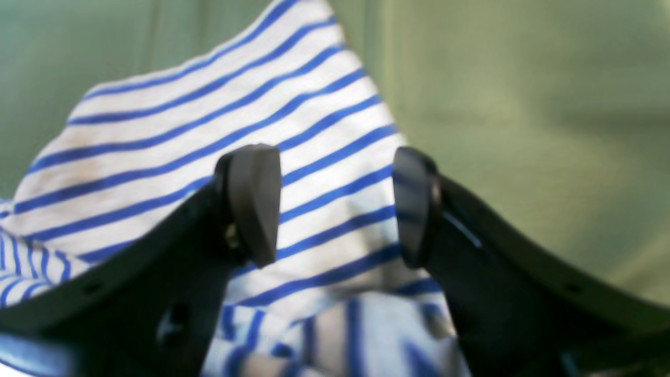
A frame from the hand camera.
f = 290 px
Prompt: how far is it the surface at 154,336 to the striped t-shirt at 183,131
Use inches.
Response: ~5.2 inches

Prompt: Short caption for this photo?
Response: Gripper over blue-and-white striped fabric

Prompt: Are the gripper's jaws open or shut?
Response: The gripper's jaws are open, with a gap between them.

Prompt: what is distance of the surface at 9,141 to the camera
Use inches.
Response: About 7.6 inches.

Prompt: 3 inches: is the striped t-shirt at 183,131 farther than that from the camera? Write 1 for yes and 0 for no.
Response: 1

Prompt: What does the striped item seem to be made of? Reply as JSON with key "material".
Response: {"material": "fabric"}

